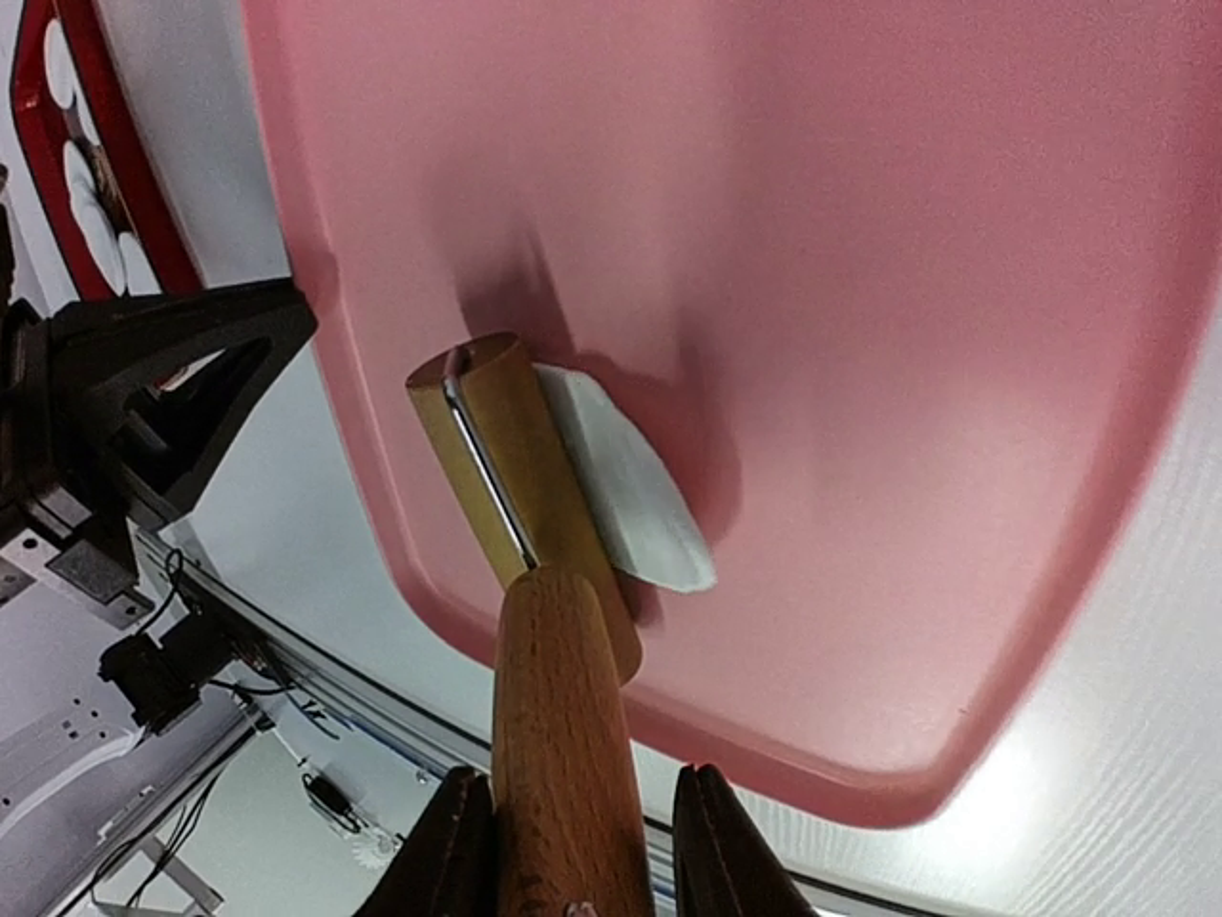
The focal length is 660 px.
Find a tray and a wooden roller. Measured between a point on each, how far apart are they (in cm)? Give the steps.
Tray: at (881, 256), depth ~ 10.0 cm
Wooden roller: at (489, 371), depth ~ 14.1 cm
Offset in the image plane ~ 7.3 cm
Depth offset = 14.1 - 10.0 = 4.1 cm
Straight-line distance = sqrt(offset in the image plane**2 + depth offset**2) = sqrt(7.3**2 + 4.1**2) = 8.4 cm
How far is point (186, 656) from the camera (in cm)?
50.2
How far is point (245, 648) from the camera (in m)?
0.534
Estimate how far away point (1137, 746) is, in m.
0.120
